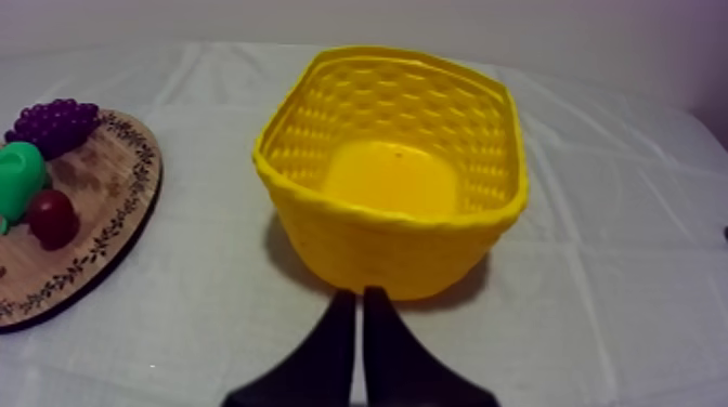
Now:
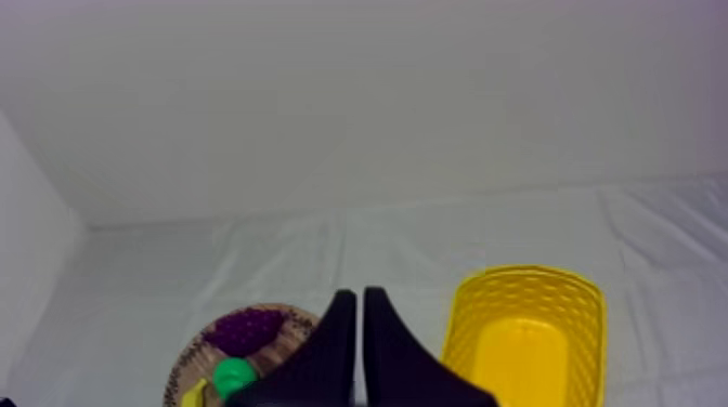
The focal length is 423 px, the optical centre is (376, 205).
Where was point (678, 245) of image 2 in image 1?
[586, 129]
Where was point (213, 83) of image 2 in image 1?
out of view
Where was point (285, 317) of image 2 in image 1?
[102, 120]
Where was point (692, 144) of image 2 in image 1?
[601, 49]
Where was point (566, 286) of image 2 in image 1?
[460, 91]
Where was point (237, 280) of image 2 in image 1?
[66, 95]
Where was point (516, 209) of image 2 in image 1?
hidden
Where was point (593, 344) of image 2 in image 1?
[495, 156]
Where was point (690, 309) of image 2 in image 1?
[606, 183]
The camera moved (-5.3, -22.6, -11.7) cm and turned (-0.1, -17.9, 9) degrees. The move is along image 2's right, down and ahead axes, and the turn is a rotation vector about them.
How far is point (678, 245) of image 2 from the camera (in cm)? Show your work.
Match in image 1: (586, 129)
Lens distortion: too large to triangulate
Estimated depth ≈ 53.4 cm
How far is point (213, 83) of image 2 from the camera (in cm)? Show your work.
Match in image 1: out of view, so can't triangulate
Estimated depth ≈ 61.3 cm
